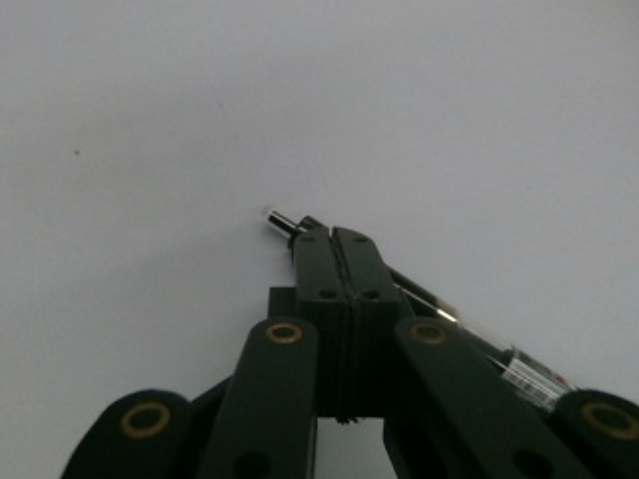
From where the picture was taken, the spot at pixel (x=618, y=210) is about 154mm away.
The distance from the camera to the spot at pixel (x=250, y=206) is 138mm.
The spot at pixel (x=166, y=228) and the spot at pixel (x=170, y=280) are 17mm apart.
